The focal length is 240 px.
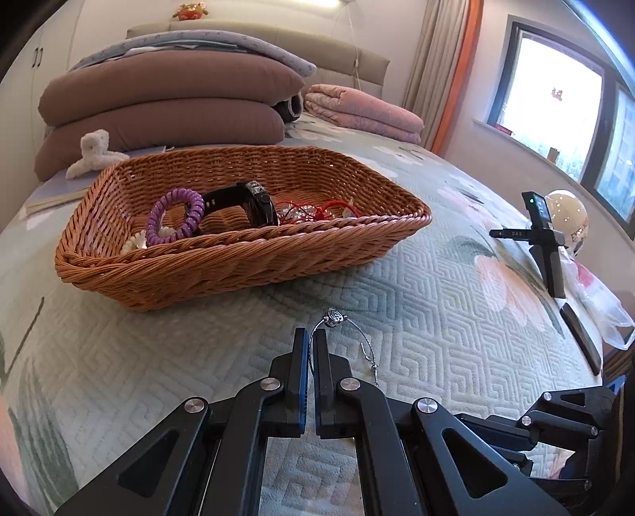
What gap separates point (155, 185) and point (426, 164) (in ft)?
2.96

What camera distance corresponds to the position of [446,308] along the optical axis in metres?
0.21

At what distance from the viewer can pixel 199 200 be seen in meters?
0.16

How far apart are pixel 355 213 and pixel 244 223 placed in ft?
0.35

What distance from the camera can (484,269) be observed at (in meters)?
0.28

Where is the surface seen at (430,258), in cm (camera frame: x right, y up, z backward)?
(13.9, 1.6, -26.6)

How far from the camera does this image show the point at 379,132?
114.0cm

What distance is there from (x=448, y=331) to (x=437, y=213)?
279mm

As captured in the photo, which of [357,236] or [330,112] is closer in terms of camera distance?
[357,236]

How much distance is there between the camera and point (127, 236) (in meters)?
0.17

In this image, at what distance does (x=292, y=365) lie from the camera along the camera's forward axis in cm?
9.3

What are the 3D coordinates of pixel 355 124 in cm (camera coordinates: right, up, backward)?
(21.8, 74.7, -107.3)

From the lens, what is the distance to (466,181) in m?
0.85

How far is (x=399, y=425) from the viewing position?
0.06 metres

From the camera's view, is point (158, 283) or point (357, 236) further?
point (357, 236)

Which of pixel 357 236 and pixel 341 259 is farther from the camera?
pixel 341 259

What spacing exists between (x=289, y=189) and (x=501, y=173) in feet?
6.18
